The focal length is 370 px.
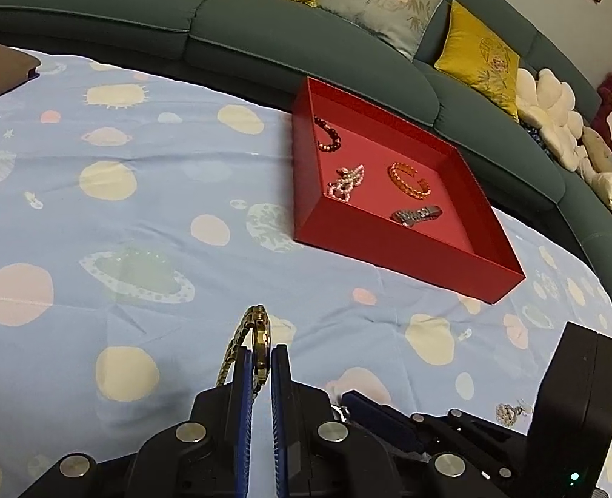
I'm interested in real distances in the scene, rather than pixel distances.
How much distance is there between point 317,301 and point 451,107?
98.6cm

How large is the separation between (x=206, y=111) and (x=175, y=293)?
0.23 metres

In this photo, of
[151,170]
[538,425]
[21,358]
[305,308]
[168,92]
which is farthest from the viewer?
[168,92]

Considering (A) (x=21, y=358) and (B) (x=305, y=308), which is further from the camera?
(B) (x=305, y=308)

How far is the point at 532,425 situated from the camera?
0.08 m

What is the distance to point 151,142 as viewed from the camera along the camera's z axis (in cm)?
29.8

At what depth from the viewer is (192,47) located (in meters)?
0.79

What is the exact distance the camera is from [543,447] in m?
0.08

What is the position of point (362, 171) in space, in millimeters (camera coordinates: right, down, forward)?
(61, -83, 396)

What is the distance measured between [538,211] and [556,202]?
8.9 centimetres

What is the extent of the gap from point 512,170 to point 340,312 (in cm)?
111.8

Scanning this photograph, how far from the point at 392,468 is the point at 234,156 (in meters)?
0.31

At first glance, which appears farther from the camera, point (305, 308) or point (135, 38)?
point (135, 38)

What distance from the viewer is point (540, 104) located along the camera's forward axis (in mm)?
1411

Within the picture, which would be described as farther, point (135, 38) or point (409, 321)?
point (135, 38)

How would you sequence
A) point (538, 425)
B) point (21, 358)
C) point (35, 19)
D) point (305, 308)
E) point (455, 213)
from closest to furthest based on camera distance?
point (538, 425)
point (21, 358)
point (305, 308)
point (455, 213)
point (35, 19)

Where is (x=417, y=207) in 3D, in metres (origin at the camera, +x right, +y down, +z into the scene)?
(0.132, -0.049, 0.428)

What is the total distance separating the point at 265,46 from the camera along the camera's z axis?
80.9cm

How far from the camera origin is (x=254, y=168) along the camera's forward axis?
1.095 ft

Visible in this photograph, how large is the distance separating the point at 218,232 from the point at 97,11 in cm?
80.8

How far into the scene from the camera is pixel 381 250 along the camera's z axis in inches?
11.98

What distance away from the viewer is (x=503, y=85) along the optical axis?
1.26 metres

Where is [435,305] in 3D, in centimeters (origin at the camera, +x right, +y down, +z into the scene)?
(11.7, 4.9, 32.2)
